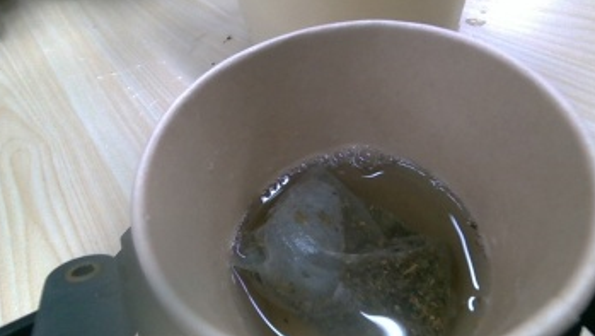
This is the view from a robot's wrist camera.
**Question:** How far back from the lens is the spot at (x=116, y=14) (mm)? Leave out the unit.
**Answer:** 301

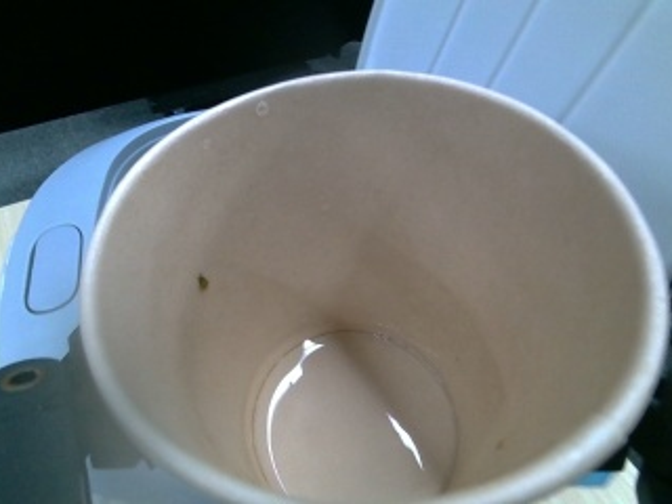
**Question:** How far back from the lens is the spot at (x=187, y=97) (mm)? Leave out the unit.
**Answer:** 1507

